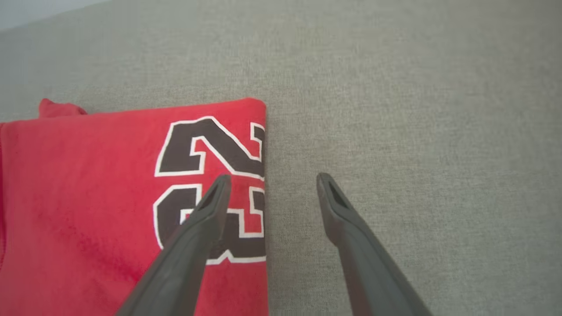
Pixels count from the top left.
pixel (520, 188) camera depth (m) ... 0.14
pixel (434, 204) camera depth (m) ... 0.14
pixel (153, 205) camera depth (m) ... 0.13
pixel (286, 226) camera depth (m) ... 0.15
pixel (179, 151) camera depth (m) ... 0.14
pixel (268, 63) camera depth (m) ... 0.19
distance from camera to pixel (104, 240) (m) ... 0.13
